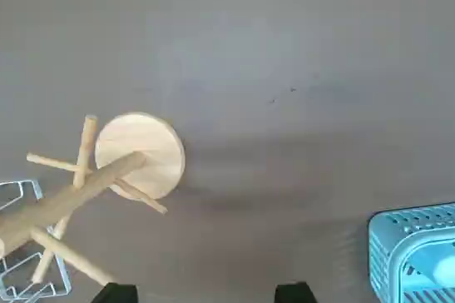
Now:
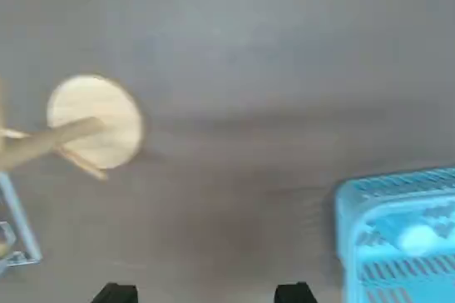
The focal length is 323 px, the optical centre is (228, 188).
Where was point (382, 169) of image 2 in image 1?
[412, 202]
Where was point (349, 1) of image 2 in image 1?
[382, 49]
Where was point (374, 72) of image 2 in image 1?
[405, 113]
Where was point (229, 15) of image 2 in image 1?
[271, 60]
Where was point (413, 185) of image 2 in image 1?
[444, 217]
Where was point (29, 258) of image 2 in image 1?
[59, 290]
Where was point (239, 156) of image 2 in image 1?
[277, 190]
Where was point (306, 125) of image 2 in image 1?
[341, 160]
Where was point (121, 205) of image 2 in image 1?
[157, 236]
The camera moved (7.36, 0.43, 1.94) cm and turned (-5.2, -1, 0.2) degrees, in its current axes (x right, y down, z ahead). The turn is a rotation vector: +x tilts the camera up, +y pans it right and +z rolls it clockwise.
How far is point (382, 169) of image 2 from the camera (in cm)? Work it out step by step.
In image 1: (412, 202)
Lens distortion: small
With the camera's turn undone = (412, 202) rotated by (5.2, 1, -0.2) degrees = (420, 172)
Parallax in x = 420 - 382 = 38 px
Pixels from centre = 420 - 228 = 192 px
Depth = (focal length * move right - pixels from centre * move ahead) / parallax = (323 * 7.36 - 192 * 1.94) / 38 = (2377.28 - 372.48) / 38 = 2004.8 / 38 = 52.8 cm
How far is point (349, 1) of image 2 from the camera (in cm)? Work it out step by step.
In image 1: (382, 49)
Lens distortion: small
With the camera's turn undone = (382, 49) rotated by (5.2, 1, -0.2) degrees = (396, 11)
Parallax in x = 396 - 349 = 47 px
Pixels from centre = 396 - 228 = 168 px
Depth = (focal length * move right - pixels from centre * move ahead) / parallax = (323 * 7.36 - 168 * 1.94) / 47 = (2377.28 - 325.92) / 47 = 2051.36 / 47 = 43.6 cm
